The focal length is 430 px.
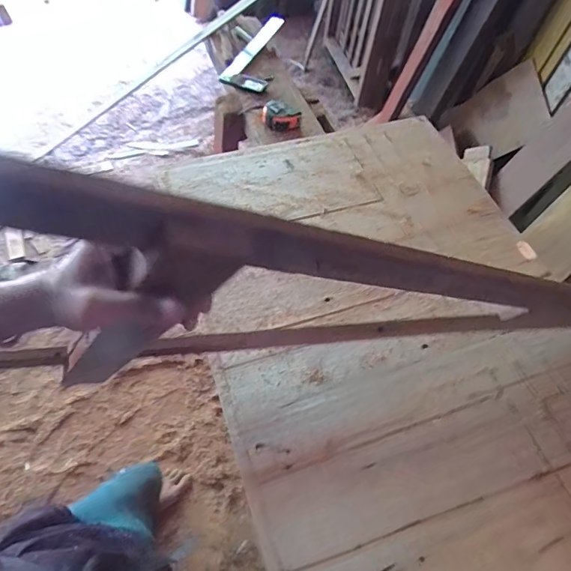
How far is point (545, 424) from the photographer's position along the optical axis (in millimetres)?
606

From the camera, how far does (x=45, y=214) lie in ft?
0.762

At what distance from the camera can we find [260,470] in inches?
21.99

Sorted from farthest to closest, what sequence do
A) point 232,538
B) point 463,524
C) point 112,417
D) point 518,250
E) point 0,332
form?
point 112,417, point 232,538, point 518,250, point 463,524, point 0,332

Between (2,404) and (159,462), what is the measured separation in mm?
492

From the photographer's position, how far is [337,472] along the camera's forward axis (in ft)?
1.842

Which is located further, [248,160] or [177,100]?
[177,100]

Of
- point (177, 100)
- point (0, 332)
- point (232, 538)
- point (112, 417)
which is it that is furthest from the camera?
point (177, 100)

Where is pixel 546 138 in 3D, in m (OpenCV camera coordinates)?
(0.758, -0.427, 1.245)

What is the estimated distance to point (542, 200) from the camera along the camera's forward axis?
50.02 inches

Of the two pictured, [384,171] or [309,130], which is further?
[309,130]

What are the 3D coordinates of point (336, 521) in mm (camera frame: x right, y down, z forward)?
(63, 293, 532)

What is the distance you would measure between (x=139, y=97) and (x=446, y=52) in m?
1.254

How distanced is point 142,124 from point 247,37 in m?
0.911

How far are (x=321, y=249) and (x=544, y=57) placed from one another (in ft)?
4.226

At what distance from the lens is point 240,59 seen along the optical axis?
1.039 m

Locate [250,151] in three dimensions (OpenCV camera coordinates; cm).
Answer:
(-6.9, -26.7, 85.6)

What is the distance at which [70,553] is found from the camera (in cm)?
42.1

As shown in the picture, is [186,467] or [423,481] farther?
[186,467]

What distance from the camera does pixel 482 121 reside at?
1.389m

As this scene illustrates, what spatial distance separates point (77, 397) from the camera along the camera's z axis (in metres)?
1.295

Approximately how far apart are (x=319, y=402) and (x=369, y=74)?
1.573 meters

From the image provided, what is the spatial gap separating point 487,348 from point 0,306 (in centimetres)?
63.3
